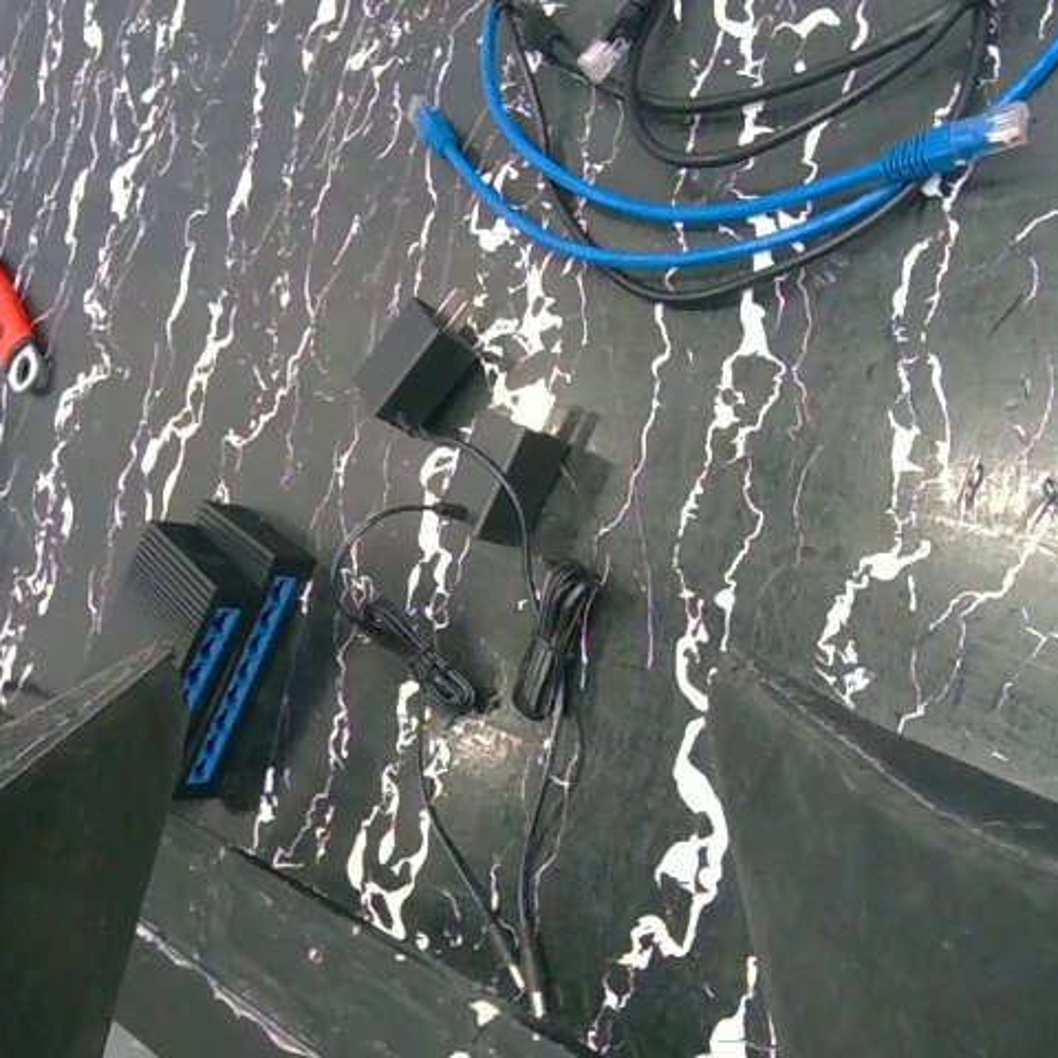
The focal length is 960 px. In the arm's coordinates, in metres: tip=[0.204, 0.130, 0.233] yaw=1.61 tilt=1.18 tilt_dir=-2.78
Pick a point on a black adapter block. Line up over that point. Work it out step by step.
Black adapter block: at (417, 362)
Where the gripper would land: (823, 688)
Offset right in the image ≈ -0.150 m
Offset up in the image ≈ 0.143 m
Image right, in the arm's axes = (cos(yaw), sin(yaw)) = (cos(1.61), sin(1.61)) = (-0.039, 0.999)
Image up, in the arm's axes = (-sin(yaw), cos(yaw)) = (-0.999, -0.039)
Move = offset right * image right + offset up * image up = -0.150 * (-0.039, 0.999) + 0.143 * (-0.999, -0.039) = (-0.137, -0.155) m
Goal = tip + move = (0.204, 0.130) + (-0.137, -0.155) = (0.067, -0.025) m
Distance to move = sqrt((-0.137)^2 + (-0.155)^2) = 0.207 m
Lined up already (within 0.02 m)? 0.207 >= 0.02, so no
